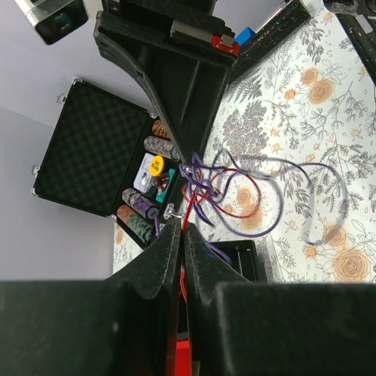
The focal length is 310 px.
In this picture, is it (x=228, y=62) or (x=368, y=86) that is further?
(x=368, y=86)

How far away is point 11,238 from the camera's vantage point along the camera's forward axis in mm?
694

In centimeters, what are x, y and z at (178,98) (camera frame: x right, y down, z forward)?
(-0.7, -6.7, 23.1)

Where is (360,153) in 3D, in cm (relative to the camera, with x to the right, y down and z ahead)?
(22.1, -4.4, 39.2)

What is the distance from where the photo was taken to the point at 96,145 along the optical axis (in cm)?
76.6

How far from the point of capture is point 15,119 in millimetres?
839

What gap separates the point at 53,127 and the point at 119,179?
0.286 metres

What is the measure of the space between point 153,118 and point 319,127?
45.2cm

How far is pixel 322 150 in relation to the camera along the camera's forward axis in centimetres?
43.5

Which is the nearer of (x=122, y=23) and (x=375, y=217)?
(x=122, y=23)

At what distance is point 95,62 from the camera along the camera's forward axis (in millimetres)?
703

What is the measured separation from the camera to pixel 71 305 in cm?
3.2

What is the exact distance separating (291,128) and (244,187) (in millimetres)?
125

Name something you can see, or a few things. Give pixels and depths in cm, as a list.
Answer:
- knot [235,188]: 54.8 cm

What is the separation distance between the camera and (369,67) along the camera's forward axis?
41.5 cm

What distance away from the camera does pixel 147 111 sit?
2.585 feet

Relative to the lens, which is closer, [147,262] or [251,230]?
[147,262]

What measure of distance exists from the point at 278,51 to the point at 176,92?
0.413 m
